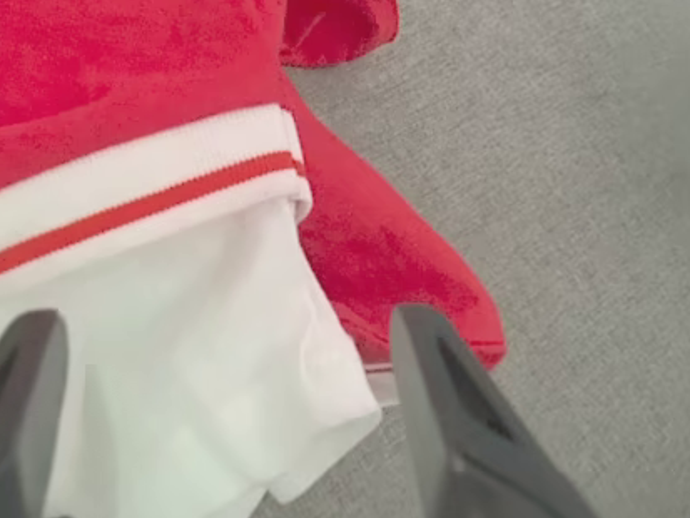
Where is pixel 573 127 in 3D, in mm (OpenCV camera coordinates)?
(86, -50, 323)

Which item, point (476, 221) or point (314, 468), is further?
point (476, 221)

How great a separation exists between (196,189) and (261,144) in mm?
15

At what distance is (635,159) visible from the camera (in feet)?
1.102

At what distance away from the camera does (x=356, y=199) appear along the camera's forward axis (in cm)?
18.0

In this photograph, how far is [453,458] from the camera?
0.082 meters

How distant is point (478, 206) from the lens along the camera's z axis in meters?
0.286

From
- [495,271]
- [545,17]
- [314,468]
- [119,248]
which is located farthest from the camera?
[545,17]

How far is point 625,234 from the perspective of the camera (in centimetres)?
31.9

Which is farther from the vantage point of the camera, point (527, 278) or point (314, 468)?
point (527, 278)

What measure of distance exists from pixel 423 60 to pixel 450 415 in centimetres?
22.5

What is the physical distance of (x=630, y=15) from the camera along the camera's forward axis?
0.367 metres

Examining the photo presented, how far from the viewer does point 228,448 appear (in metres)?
0.153

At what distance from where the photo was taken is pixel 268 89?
150mm

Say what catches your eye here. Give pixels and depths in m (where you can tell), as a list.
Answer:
- striped band (45, 226)
- white sleeve (181, 401): 0.153 m

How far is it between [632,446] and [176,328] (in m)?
0.196

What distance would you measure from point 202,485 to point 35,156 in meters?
0.068

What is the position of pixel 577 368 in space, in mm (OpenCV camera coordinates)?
(76, 36, 288)
